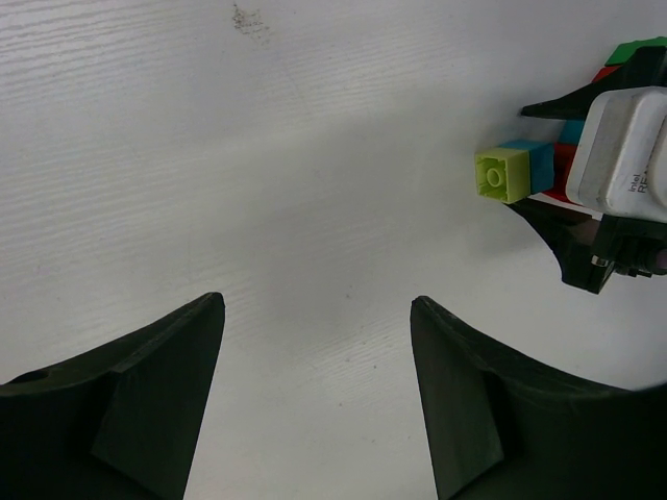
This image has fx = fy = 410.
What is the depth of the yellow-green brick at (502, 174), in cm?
27.1
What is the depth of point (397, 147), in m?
0.264
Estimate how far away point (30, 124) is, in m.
0.194
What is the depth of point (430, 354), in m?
0.117
